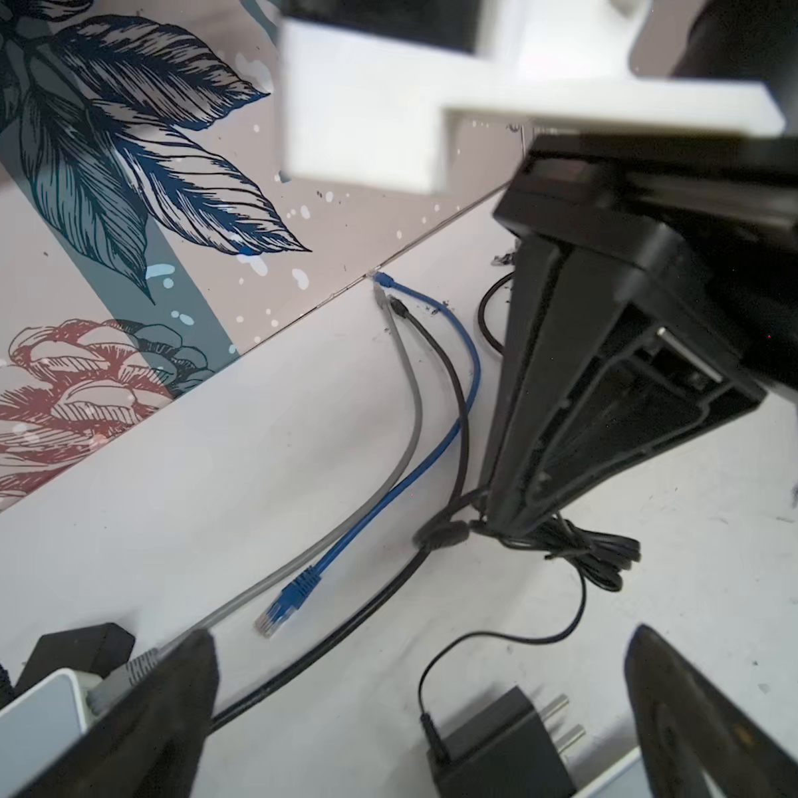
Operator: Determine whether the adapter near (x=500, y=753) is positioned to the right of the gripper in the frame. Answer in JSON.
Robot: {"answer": true}
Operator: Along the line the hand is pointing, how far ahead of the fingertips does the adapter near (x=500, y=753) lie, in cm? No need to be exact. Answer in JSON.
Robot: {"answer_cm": 4}
